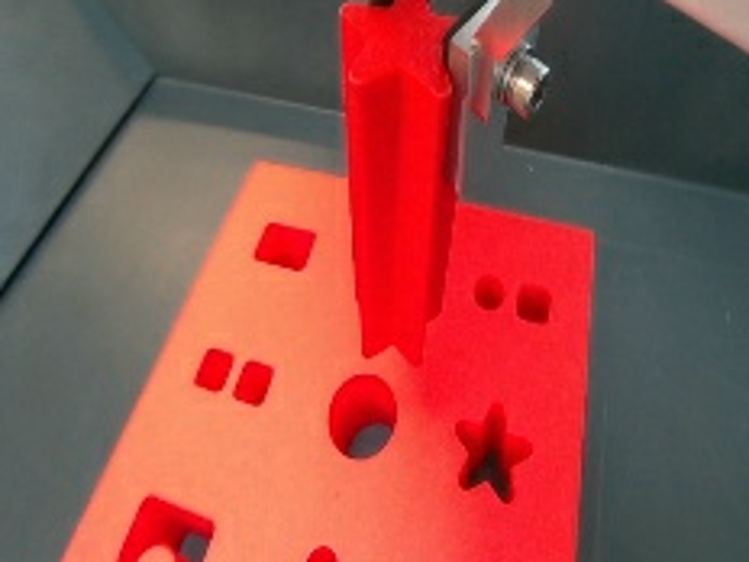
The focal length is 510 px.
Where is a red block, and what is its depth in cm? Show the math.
Pixel: (269, 476)
Edge pixels: (141, 403), (582, 429)
Size in pixels = √((582 − 141)² + (429 − 403)²) = 442 px
Physical size ≈ 23.1 cm
Depth = focal length × physical size ÷ size in pixels = 510 × 23.1 ÷ 442 = 26.7 cm
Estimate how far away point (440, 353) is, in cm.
27.2
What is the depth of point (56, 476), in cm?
30.6
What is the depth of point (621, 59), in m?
0.351
